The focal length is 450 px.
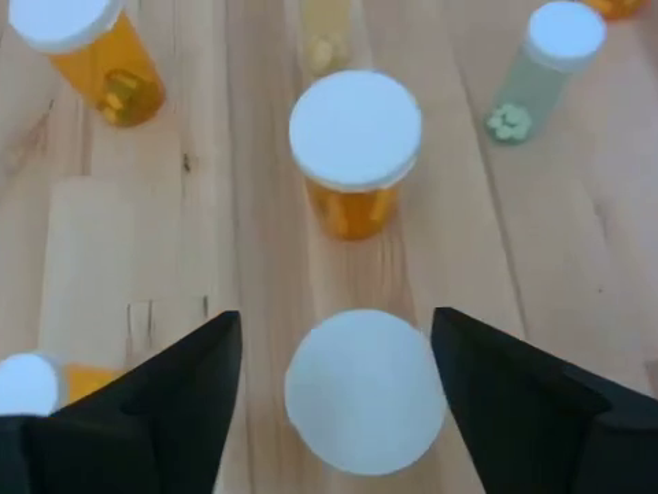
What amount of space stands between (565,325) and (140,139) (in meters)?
0.23

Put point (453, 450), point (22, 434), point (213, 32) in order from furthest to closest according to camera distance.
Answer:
point (213, 32) > point (453, 450) > point (22, 434)

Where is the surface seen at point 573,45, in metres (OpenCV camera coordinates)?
(0.088, -0.073, 0.168)

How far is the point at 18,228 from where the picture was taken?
0.22 m

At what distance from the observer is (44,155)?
9.10 inches

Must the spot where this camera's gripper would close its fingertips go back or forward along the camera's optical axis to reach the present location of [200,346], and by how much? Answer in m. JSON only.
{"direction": "back", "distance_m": 0.029}

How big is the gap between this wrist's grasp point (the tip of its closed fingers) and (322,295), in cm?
9.5

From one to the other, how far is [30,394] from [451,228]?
18.1 centimetres

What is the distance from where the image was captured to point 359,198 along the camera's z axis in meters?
0.16

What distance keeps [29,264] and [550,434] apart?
23.6 centimetres

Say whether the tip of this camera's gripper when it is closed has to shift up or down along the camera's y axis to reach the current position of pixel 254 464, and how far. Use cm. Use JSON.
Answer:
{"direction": "down", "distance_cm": 7.1}

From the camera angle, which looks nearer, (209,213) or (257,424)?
(257,424)

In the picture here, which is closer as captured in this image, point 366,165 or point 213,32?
point 366,165

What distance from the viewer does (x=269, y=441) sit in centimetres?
18.5

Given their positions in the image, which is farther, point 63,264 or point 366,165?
point 63,264

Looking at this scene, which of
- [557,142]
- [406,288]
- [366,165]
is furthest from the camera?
[557,142]

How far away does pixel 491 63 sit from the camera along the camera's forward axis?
24.0 cm

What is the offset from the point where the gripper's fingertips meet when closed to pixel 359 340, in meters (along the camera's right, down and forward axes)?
(0.008, 0.008, 0.025)

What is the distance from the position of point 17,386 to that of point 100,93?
143 mm

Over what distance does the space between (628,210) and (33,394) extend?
0.25 metres

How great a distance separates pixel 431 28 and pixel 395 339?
190 millimetres

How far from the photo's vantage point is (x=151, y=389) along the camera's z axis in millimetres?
64

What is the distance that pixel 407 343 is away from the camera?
13.4 cm

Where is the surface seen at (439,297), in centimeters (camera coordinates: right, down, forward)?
(4.9, 2.3, 20.3)

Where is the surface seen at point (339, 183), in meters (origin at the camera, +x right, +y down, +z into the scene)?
(0.003, -0.022, 0.154)

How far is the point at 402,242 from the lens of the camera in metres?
0.21

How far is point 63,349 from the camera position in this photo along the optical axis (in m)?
0.20
